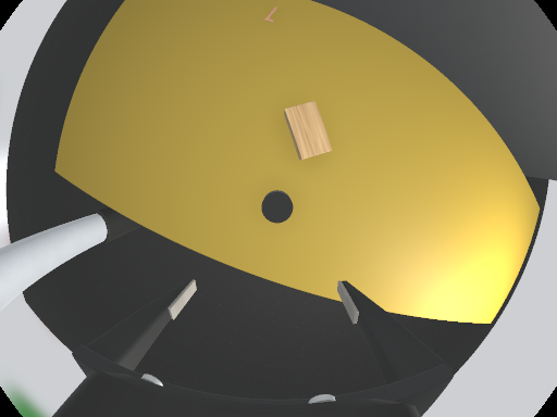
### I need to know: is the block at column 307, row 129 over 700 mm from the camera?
No

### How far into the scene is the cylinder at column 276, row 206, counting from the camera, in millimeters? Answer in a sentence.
The range from the camera to the cylinder at column 276, row 206 is 355 mm.

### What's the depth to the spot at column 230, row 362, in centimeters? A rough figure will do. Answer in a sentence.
The estimated depth of the spot at column 230, row 362 from the camera is 159 cm.

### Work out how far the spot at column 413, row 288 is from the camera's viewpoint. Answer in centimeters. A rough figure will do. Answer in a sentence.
The distance from the camera to the spot at column 413, row 288 is 43 cm.

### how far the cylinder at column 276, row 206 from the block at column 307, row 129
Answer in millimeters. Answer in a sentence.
The cylinder at column 276, row 206 and the block at column 307, row 129 sit about 143 mm from each other.

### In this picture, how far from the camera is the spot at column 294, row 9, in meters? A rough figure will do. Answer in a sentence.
The camera sees the spot at column 294, row 9 at a depth of 0.31 m.

